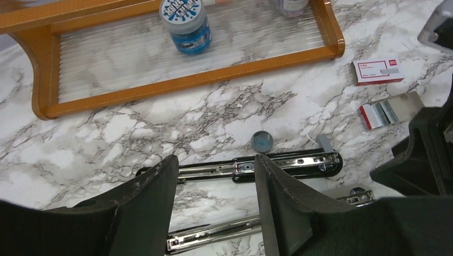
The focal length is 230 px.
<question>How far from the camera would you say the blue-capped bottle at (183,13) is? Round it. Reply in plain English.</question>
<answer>The blue-capped bottle at (183,13) has a depth from the camera of 32 cm.</answer>
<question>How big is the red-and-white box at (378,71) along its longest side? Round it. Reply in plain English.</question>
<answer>The length of the red-and-white box at (378,71) is about 7 cm.</answer>
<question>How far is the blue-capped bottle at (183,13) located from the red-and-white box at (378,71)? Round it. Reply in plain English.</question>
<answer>The distance from the blue-capped bottle at (183,13) to the red-and-white box at (378,71) is 31 cm.</answer>
